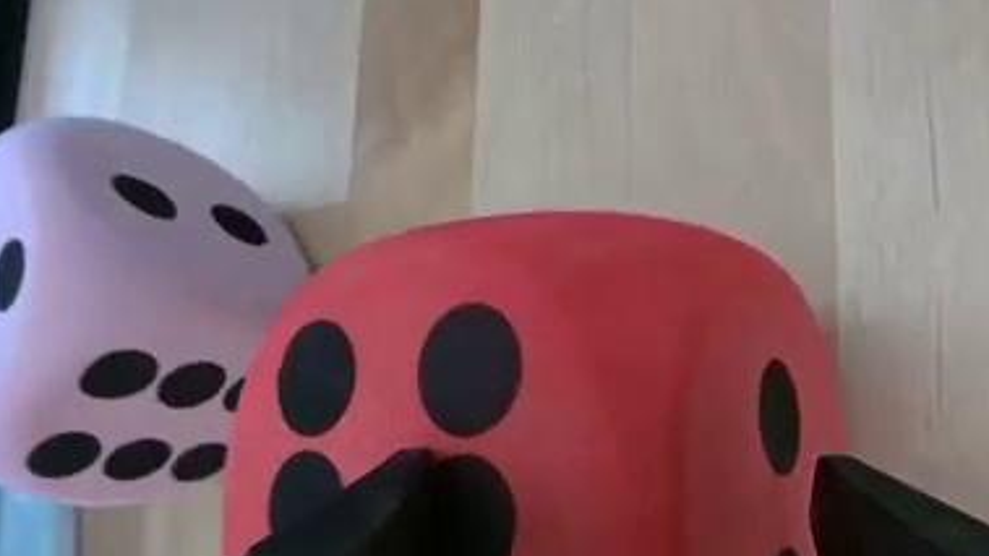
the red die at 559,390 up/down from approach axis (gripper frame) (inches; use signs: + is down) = -0.7
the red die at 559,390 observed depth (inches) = 3.8
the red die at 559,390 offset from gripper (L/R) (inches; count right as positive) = -0.3
